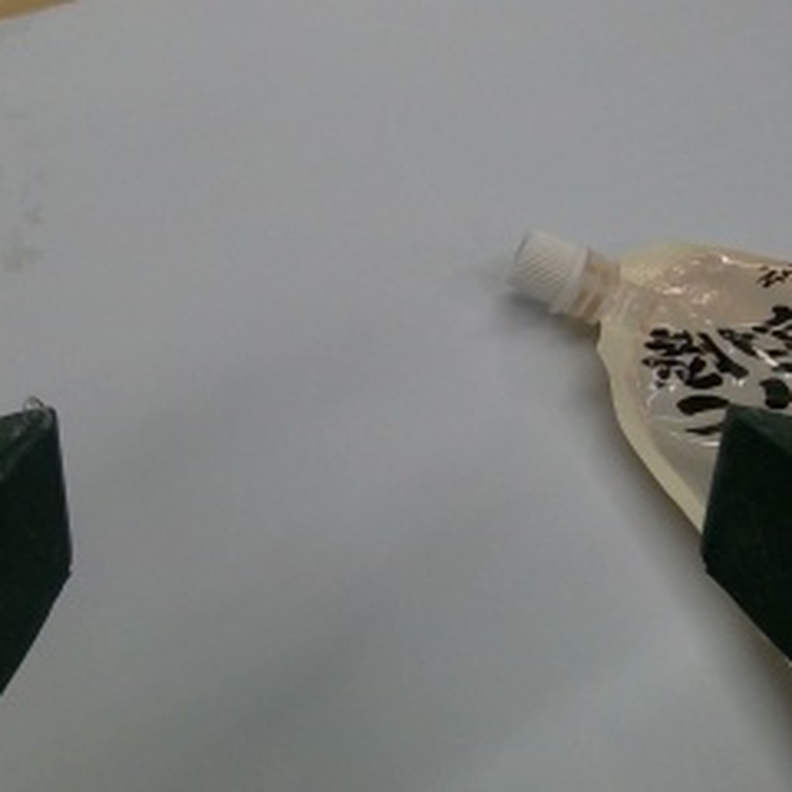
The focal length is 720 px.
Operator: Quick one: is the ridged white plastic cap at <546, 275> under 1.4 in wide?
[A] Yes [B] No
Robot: A
